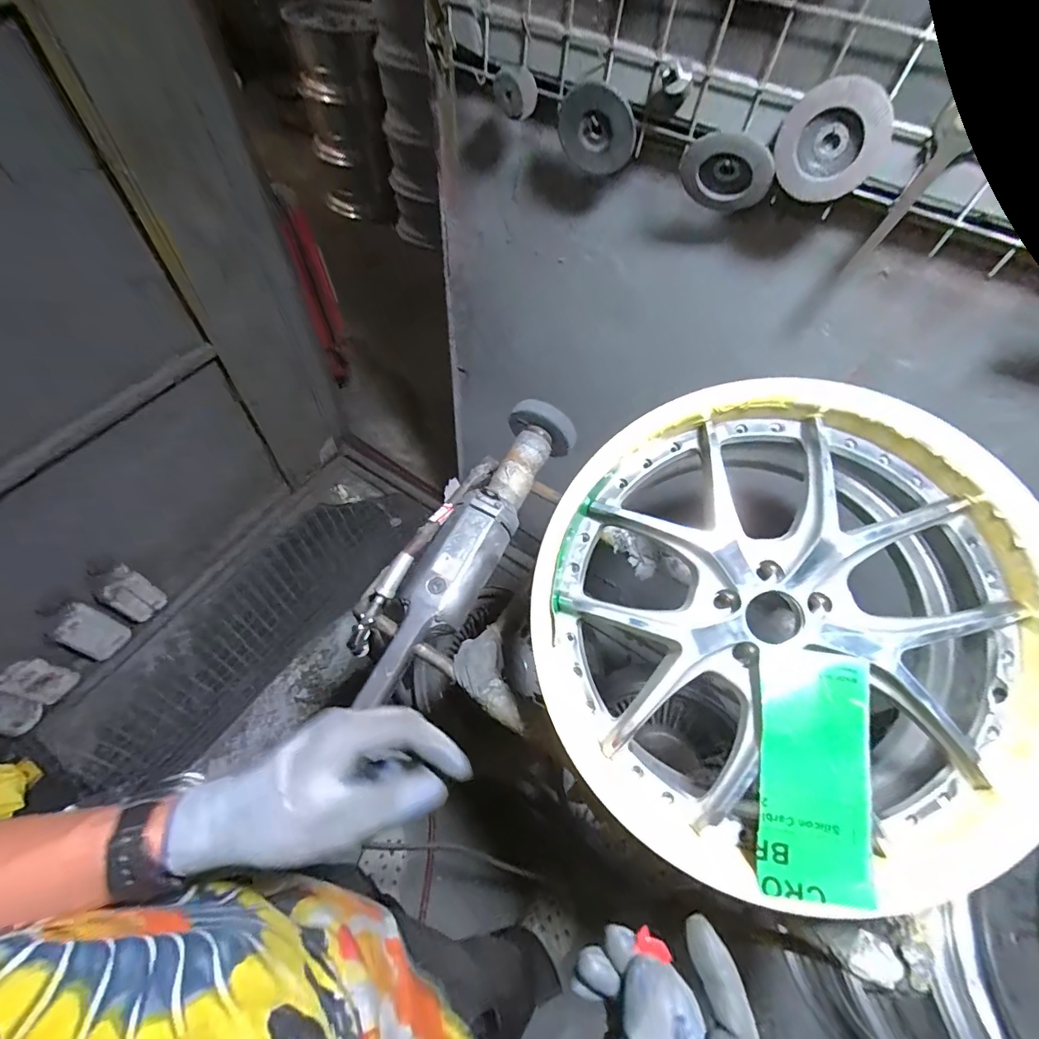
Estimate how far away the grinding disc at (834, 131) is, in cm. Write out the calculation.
Edge pixels: (833, 77), (833, 201)
Actual size ≈ 12.4 cm
Apparent size = 201 - 77 = 124 px
Focal length ≈ 480 px
Depth = focal length × actual size / apparent size = 480 × 12.4 / 124 = 48.0 cm
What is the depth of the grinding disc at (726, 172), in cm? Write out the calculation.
Edge pixels: (679, 172), (774, 172)
Actual size ≈ 10.8 cm
Apparent size = 774 - 679 = 95 px
Depth = focal length × actual size / apparent size = 480 × 10.8 / 95 = 54.6 cm
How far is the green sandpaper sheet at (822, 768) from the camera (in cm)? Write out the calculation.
Edge pixels: (817, 655), (817, 903)
Actual size ≈ 24.3 cm
Apparent size = 903 - 655 = 248 px
Depth = focal length × actual size / apparent size = 480 × 24.3 / 248 = 47.0 cm
